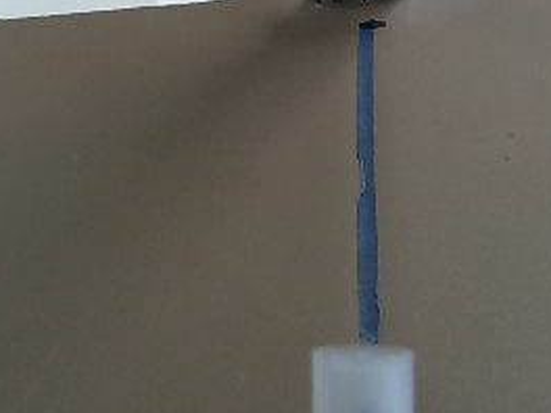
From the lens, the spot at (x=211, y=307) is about 17.8in away.
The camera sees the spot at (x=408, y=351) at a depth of 16.3in.
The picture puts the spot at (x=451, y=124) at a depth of 21.2in.
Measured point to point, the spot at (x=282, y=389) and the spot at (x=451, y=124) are 8.0in apart.
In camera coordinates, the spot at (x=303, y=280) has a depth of 18.0in.
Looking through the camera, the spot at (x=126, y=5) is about 37.6in away.
